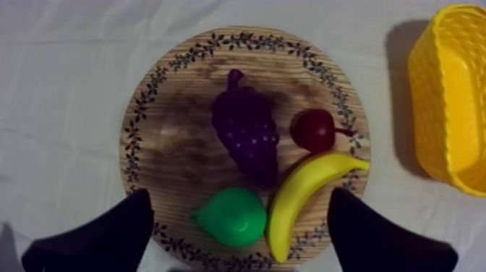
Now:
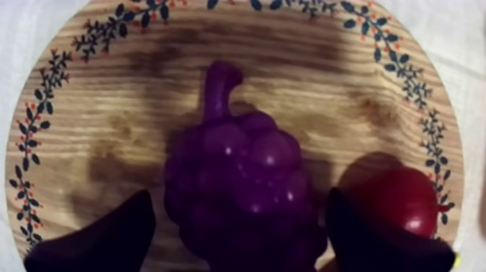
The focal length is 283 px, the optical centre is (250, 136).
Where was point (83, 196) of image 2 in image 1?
[169, 133]
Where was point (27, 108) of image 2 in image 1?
[142, 92]
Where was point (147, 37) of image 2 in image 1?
[204, 62]
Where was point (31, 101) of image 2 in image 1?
[144, 89]
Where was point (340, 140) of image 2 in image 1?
[290, 103]
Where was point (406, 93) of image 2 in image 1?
[321, 80]
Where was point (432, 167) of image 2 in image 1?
[342, 115]
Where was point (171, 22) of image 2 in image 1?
[214, 56]
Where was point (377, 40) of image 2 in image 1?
[304, 57]
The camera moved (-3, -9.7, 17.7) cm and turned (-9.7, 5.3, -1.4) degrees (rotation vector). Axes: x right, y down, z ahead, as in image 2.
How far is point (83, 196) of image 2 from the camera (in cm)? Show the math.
Same point in image 1: (169, 133)
Lens distortion: too large to triangulate
Estimated depth: about 14.1 cm
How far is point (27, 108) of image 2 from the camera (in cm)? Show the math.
Same point in image 1: (142, 92)
Lens distortion: too large to triangulate
Estimated depth: about 13.0 cm
